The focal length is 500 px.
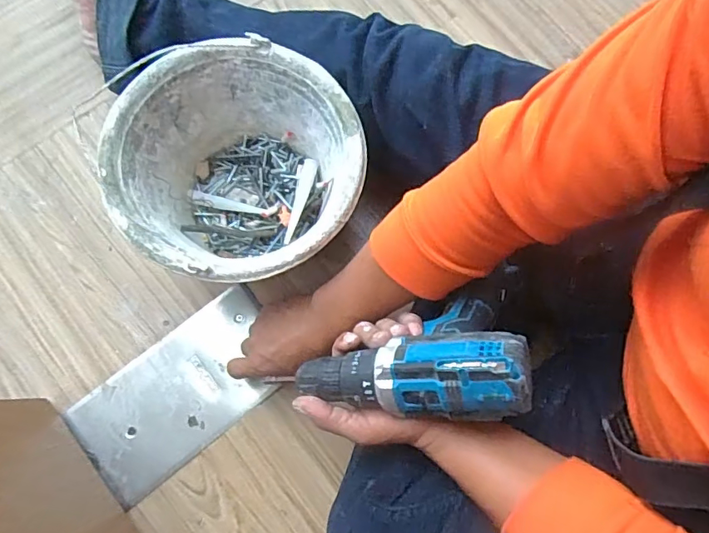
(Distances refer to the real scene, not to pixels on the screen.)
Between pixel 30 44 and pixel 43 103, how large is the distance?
9.3 centimetres

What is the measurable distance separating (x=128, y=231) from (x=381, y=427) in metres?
0.283

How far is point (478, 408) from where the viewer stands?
0.369m

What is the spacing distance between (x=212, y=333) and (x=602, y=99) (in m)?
0.461

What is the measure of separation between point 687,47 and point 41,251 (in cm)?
65.0

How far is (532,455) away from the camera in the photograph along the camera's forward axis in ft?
1.304

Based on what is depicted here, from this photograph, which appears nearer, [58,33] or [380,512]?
[380,512]

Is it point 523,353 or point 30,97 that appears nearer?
point 523,353

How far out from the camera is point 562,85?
31.8cm

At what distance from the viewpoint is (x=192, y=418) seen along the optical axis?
0.561m

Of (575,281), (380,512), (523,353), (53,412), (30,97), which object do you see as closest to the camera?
(523,353)

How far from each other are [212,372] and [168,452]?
9.5cm

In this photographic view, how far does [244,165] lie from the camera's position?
617 mm

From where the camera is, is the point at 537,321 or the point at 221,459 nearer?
the point at 537,321

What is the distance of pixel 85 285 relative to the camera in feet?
1.942

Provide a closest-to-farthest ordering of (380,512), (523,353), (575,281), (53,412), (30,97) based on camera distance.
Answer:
(523,353) < (380,512) < (575,281) < (53,412) < (30,97)

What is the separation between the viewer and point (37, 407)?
20.42 inches

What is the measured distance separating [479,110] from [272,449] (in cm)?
41.4

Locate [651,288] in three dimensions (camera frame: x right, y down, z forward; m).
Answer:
(0.200, 0.015, 0.338)

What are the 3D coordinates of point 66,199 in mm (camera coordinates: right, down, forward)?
(-353, -82, 617)

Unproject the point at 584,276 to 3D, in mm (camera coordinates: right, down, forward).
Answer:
(209, 9, 457)

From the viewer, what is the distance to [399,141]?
49.2cm

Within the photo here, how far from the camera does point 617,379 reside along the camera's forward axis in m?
0.437
